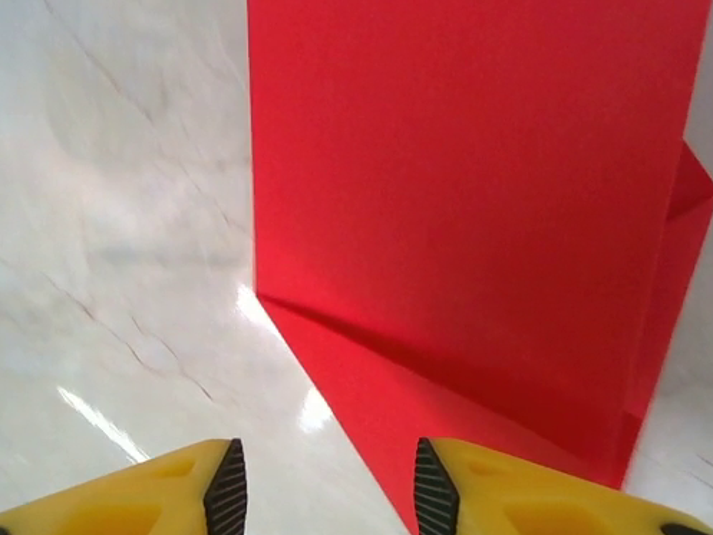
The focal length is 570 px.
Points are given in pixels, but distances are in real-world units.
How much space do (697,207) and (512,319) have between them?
4.2 centimetres

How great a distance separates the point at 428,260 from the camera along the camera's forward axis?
0.128 meters

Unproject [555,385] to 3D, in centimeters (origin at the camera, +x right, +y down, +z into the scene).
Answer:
(4.2, 2.5, 12.1)

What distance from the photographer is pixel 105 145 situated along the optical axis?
16.7 centimetres

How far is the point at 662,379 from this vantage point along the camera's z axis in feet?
0.403

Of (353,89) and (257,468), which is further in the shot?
(257,468)

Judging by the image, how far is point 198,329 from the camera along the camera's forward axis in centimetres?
16.4

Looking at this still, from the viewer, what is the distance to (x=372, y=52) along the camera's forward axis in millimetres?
121

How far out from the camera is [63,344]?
7.30 inches

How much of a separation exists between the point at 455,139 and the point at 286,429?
9.2 cm

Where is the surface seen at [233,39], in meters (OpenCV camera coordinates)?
(-0.033, -0.061, 0.146)

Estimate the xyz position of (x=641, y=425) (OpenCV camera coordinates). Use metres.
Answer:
(0.061, 0.034, 0.126)

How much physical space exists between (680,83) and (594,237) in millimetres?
32

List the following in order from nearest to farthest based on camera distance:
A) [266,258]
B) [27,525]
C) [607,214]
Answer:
[27,525], [607,214], [266,258]

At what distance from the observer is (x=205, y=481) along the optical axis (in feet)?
0.242

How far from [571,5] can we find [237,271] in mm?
102

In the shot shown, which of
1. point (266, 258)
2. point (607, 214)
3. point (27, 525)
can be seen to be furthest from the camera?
point (266, 258)

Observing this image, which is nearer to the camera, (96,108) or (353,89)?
(353,89)

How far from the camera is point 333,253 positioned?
0.459 ft

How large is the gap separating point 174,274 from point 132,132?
0.044m

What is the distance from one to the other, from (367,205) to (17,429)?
0.163 m

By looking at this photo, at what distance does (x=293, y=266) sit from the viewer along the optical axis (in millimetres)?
148

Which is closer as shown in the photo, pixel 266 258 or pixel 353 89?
pixel 353 89
